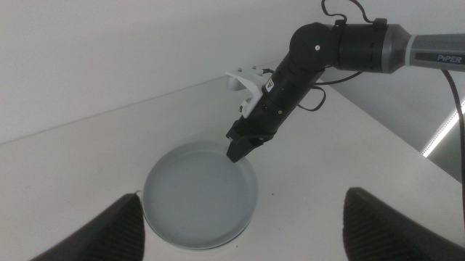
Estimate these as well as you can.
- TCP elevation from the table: 38.3 centimeters
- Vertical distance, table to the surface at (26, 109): 5.8 centimeters
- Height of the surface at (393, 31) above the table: 33.0 centimeters
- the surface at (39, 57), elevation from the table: 15.3 centimeters
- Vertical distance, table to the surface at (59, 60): 13.8 centimeters
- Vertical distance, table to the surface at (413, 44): 32.4 centimeters
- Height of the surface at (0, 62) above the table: 15.7 centimeters
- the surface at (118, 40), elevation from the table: 15.2 centimeters
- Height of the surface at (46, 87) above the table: 9.1 centimeters
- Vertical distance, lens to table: 48.6 centimeters
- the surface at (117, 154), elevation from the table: 0.0 centimeters
